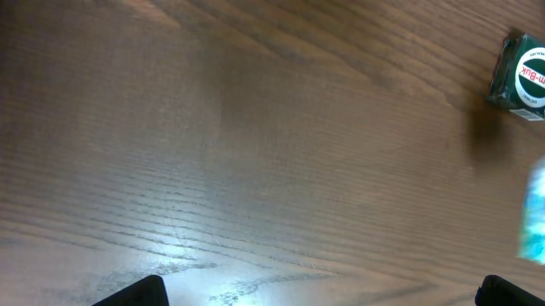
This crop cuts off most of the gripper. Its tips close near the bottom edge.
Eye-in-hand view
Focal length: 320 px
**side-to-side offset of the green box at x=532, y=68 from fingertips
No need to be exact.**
Roughly 0.20 meters to the right for the green box at x=532, y=68.

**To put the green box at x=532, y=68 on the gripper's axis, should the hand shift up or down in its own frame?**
To aim directly at the green box at x=532, y=68, the end effector must shift, in its own frame, up.

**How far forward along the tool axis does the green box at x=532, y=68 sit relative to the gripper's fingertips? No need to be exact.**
0.25 meters or so.

